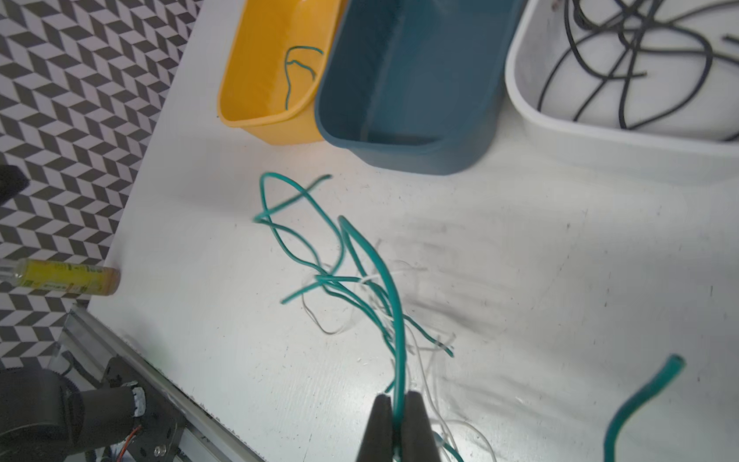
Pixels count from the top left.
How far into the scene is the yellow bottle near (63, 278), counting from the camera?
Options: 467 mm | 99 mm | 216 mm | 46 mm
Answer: 467 mm
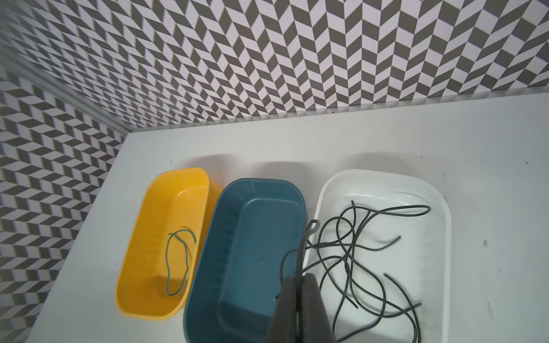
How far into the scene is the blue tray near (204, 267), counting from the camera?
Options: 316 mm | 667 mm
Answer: 316 mm
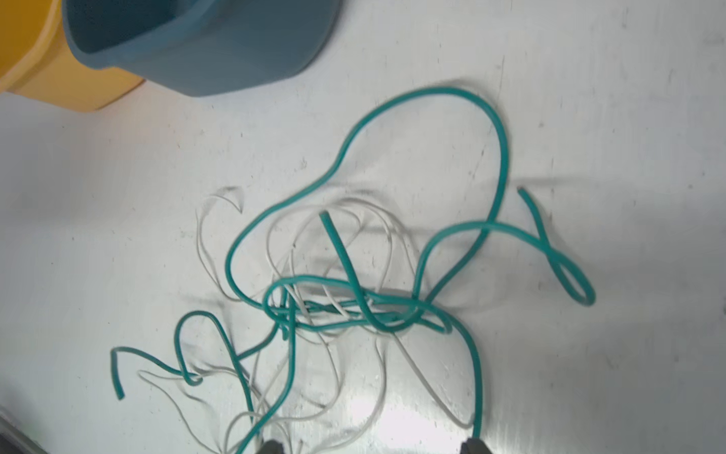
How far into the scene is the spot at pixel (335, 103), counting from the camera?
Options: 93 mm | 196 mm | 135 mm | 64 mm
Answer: 196 mm
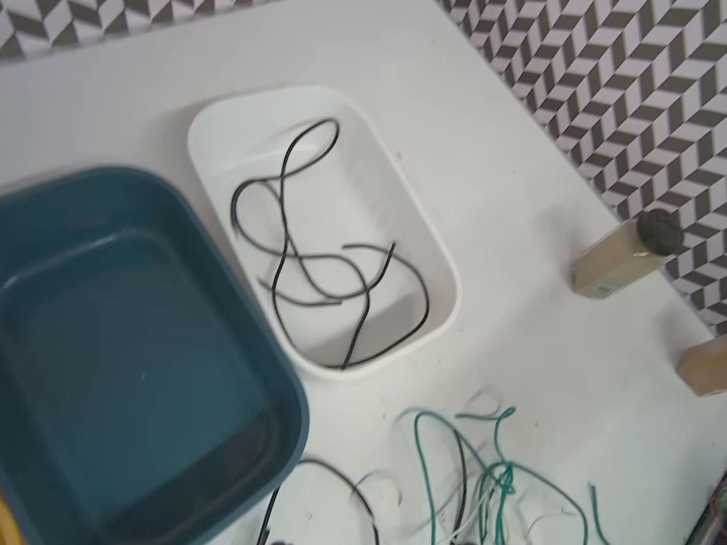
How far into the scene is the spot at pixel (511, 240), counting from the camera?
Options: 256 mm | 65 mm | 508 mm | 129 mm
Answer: 508 mm
